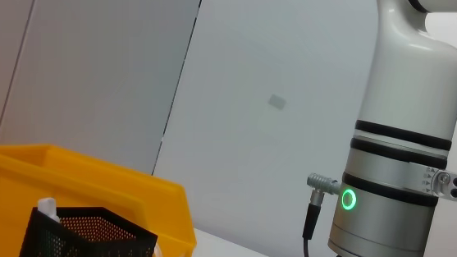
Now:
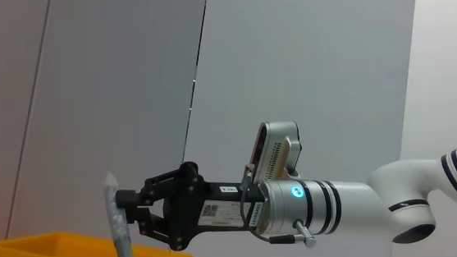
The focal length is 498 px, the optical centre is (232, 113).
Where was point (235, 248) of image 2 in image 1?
[218, 183]
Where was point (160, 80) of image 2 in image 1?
[165, 4]
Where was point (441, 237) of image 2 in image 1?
hidden
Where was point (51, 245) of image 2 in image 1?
[40, 157]
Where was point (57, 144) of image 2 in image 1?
[55, 54]
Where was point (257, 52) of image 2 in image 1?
out of view
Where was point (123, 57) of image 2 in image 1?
out of view
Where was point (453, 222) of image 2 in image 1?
hidden
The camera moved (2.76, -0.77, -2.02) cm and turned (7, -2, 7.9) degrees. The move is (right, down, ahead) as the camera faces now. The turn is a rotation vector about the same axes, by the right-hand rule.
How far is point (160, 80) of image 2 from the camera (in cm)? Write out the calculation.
In image 1: (165, 4)
Lens distortion: small
With the camera's turn undone = (165, 4) rotated by (-7, 2, -7.9) degrees = (174, 75)
Parallax in x = 174 − 160 = 14 px
Pixels from centre = 174 − 232 = -58 px
Depth = (focal length × move right − pixels from centre × move ahead) / parallax = (498 × 2.76 − (-58) × (-2.02)) / 14 = (1374.48 − 117.16) / 14 = 1257.32 / 14 = 89.8 cm
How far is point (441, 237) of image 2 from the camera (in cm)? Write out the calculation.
In image 1: hidden, so can't triangulate
Depth by eye ≈ 244.7 cm
